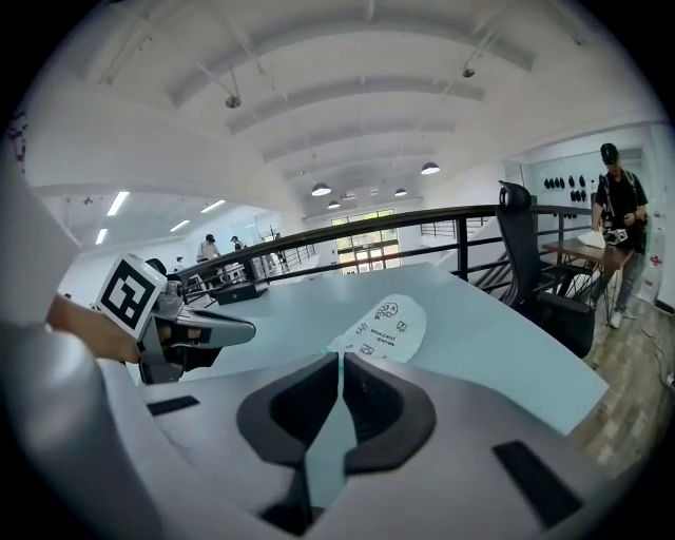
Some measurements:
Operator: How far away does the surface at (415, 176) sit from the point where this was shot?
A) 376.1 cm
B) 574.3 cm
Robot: B)
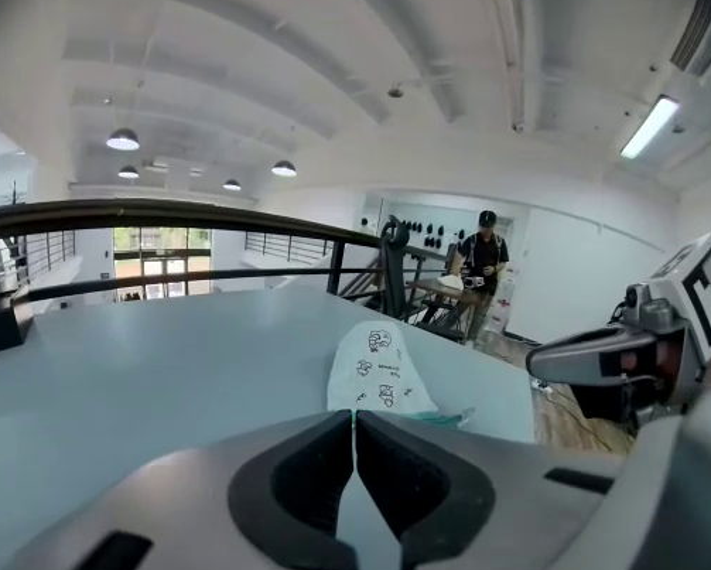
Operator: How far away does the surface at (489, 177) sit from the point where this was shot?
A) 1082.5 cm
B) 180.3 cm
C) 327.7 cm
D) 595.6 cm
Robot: C)
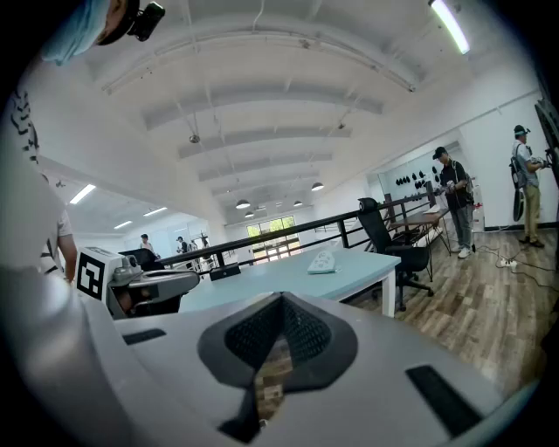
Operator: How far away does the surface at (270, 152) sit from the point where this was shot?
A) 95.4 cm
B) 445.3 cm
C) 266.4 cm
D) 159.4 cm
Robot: B)
